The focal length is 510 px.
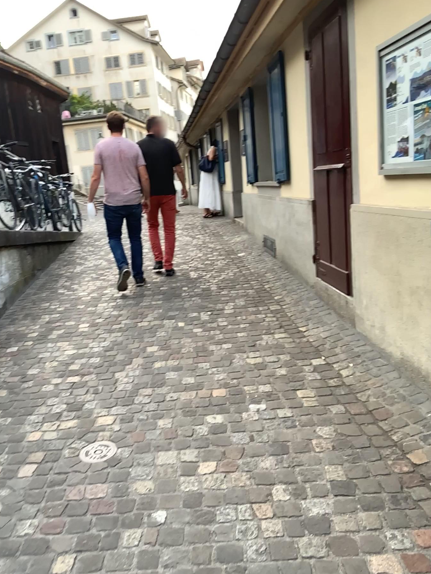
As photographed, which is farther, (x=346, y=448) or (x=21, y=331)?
(x=21, y=331)

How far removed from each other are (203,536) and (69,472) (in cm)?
80

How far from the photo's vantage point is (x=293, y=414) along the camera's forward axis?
2.80m

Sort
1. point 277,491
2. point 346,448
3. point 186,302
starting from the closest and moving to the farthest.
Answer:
point 277,491, point 346,448, point 186,302

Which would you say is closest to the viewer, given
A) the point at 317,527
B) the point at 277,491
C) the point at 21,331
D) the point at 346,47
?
the point at 317,527

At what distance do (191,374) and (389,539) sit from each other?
1735mm

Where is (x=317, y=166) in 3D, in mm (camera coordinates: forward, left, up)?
(4154, -833, 981)

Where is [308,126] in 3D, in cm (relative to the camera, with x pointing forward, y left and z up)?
(456, -83, 144)

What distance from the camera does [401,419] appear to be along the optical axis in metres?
2.63

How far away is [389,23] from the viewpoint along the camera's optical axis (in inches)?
110

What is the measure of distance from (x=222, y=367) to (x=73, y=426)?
1.08 m

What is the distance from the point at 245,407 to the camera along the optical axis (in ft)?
9.56

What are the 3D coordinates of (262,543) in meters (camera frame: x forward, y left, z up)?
(1.92, -0.18, -0.97)

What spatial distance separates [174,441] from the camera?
263cm

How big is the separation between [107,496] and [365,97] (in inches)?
106

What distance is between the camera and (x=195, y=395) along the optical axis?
3.10 m

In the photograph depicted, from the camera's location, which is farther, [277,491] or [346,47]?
[346,47]

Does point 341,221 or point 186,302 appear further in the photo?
point 186,302

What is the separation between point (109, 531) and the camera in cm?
204

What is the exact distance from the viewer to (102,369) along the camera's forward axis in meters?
3.56

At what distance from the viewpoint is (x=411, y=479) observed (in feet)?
7.29

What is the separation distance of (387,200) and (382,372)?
3.42 ft

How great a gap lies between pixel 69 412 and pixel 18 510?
833mm
